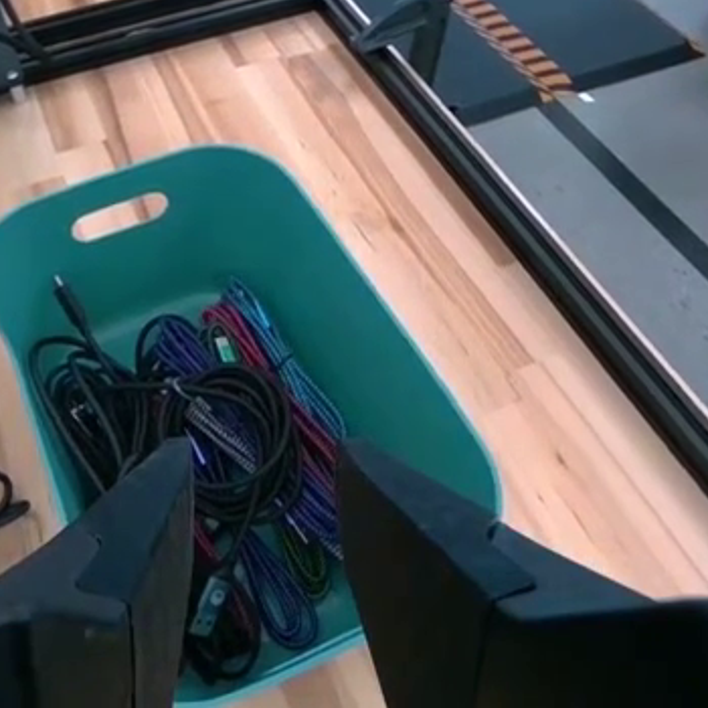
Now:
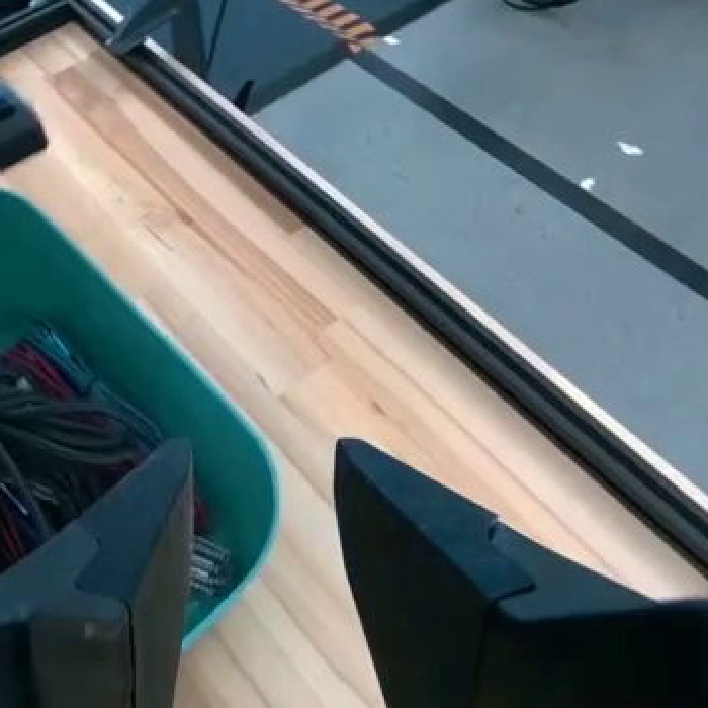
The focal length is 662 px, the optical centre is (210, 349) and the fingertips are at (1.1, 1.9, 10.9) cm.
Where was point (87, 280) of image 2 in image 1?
[323, 259]
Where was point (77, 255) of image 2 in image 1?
[323, 234]
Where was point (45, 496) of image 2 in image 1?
[228, 449]
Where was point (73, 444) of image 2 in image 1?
[260, 413]
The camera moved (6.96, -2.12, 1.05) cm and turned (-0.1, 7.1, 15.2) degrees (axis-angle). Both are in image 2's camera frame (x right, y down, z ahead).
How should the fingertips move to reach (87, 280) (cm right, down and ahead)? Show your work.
Match in image 1: (323, 259)
Lens distortion: small
Without the rotation = (323, 259) rotated by (0.1, -7.1, -15.2) degrees = (214, 243)
Disparity in x = 214 − 87 = 127 px
Pixels from centre = 214 − 210 = 4 px
Depth = (focal length × move right − pixels from centre × move ahead) ÷ disparity = (662 × 6.96 − 4 × 1.05) ÷ 127 = (4607.52 − 4.2) ÷ 127 = 4603.32 ÷ 127 = 36.2 cm
Right of the camera = (x − centre x) × depth ÷ focal length = (87 − 210) × 36.2 ÷ 662 = -6.7 cm
Down from the camera = (y − centre y) × depth ÷ focal length = (280 − 349) × 36.2 ÷ 662 = -3.8 cm
From the fingertips = (right, down, depth) − fingertips = (-6.7, -3.8, 36.2) − (1.1, 1.9, 10.9) = (-7.8, -5.7, 25.3) cm
Would the fingertips close on that exact spot? no
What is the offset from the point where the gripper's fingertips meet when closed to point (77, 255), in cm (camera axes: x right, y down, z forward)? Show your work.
Match in image 1: (323, 234)
Lens distortion: small
Without the rotation = (323, 234) rotated by (0.1, -7.1, -15.2) degrees = (207, 219)
Disparity in x = 207 − 77 = 130 px
Pixels from centre = 207 − 210 = -3 px
Depth = (focal length × move right − pixels from centre × move ahead) ÷ disparity = (662 × 6.96 − (-3) × 1.05) ÷ 130 = (4607.52 − (-3.15)) ÷ 130 = 4610.67 ÷ 130 = 35.5 cm
Right of the camera = (x − centre x) × depth ÷ focal length = (77 − 210) × 35.5 ÷ 662 = -7.1 cm
Down from the camera = (y − centre y) × depth ÷ focal length = (255 − 349) × 35.5 ÷ 662 = -5.0 cm
From the fingertips = (right, down, depth) − fingertips = (-7.1, -5.0, 35.5) − (1.1, 1.9, 10.9) = (-8.2, -6.9, 24.6) cm
Would the fingertips close on that exact spot? no
